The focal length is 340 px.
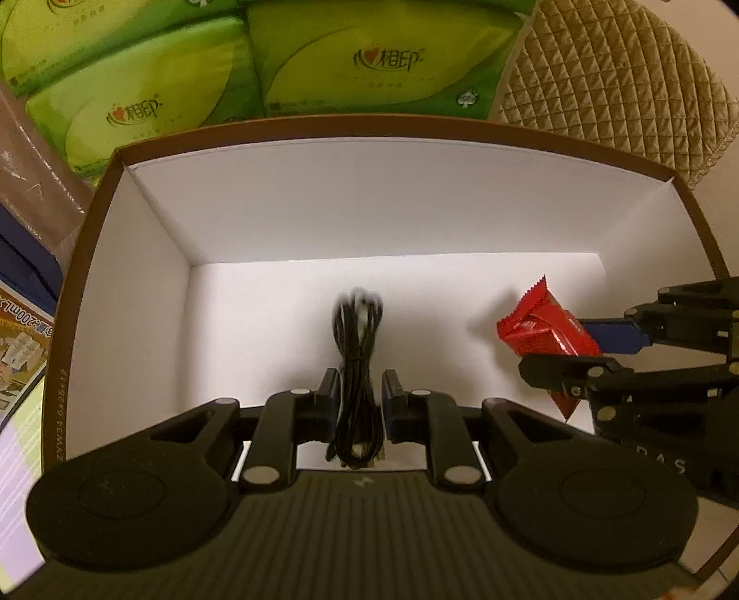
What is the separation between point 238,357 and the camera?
0.209 m

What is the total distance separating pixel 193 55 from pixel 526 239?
0.244m

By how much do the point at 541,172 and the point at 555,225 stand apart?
6.6 cm

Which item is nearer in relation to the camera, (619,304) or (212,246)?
(212,246)

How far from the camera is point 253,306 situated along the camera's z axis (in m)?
0.224

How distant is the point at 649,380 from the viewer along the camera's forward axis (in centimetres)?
8.7

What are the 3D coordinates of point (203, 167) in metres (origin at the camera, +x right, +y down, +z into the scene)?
(-0.079, -0.063, 0.150)

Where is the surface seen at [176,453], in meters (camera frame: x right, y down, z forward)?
(-0.041, 0.035, 0.061)

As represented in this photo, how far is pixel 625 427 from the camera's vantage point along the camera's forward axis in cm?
8.4

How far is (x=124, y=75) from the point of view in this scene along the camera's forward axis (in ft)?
0.358

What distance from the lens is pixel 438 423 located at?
8.2 cm

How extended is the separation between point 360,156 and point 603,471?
0.515ft

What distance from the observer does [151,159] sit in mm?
137

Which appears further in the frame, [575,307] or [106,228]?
[575,307]

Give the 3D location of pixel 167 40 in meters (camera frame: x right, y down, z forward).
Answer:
(-0.086, -0.111, 0.102)

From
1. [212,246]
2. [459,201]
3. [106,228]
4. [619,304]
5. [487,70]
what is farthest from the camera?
[619,304]

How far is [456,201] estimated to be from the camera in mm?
193

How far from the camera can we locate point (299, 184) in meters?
0.171

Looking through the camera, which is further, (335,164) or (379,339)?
(379,339)

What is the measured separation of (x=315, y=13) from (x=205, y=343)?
0.202m

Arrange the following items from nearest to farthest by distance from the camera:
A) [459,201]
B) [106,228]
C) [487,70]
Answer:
[106,228] → [487,70] → [459,201]

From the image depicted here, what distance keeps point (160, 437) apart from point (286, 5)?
16.2 centimetres

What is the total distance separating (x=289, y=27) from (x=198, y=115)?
67 mm
